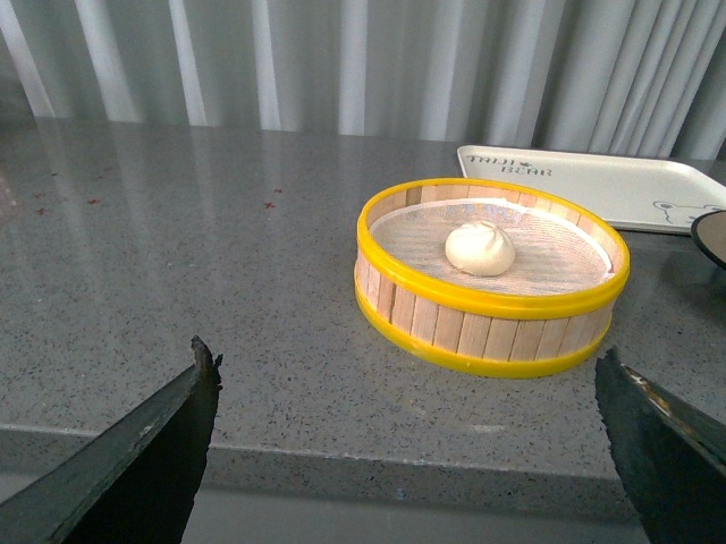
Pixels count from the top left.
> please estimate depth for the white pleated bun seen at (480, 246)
0.364 m
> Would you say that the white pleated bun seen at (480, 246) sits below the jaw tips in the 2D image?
no
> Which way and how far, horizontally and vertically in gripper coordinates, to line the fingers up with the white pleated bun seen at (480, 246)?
0.086 m to the right, 0.090 m down
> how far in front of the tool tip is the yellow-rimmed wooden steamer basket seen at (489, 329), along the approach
0.161 m
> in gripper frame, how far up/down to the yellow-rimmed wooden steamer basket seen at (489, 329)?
0.106 m down
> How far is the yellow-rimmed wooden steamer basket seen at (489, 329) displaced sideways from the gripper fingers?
0.074 m to the right
